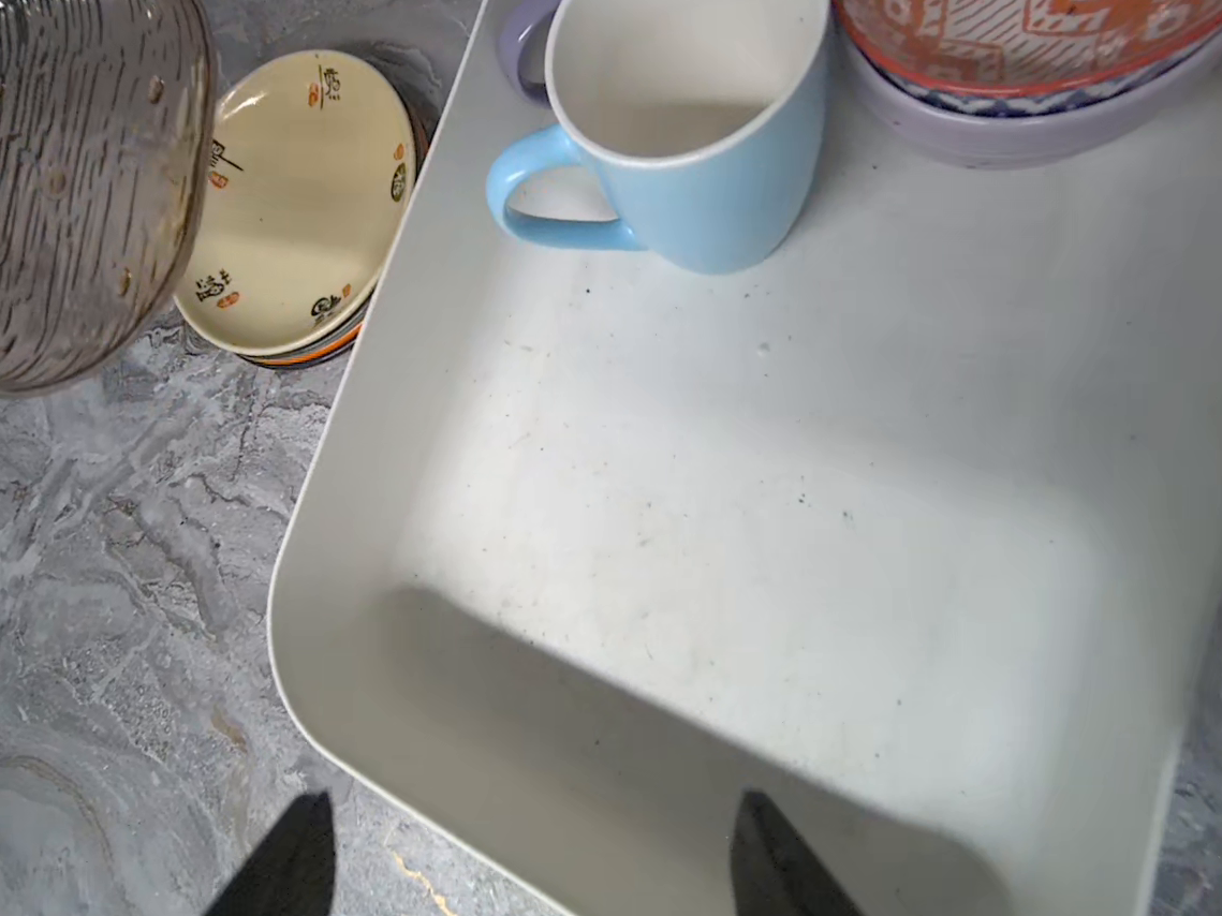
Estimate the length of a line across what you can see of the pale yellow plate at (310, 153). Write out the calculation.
Physical size ≈ 15.1 cm
Edge pixels: (266, 356), (337, 51)
Size in pixels = √((337 - 266)² + (356 - 51)²) = 313 px
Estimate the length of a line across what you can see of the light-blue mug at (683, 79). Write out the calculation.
Physical size ≈ 8.6 cm
Edge pixels: (546, 56), (825, 104)
Size in pixels = √((825 - 546)² + (104 - 56)²) = 283 px
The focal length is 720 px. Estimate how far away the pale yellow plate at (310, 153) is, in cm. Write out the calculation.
Depth = focal length · physical size / size in pixels = 720 · 15.1 / 313 = 34.7 cm
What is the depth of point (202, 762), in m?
0.349
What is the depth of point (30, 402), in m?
0.462
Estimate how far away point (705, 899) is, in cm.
22.9
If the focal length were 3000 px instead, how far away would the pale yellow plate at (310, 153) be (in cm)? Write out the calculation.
Depth = focal length · physical size / size in pixels = 3000 · 15.1 / 313 = 144.7 cm
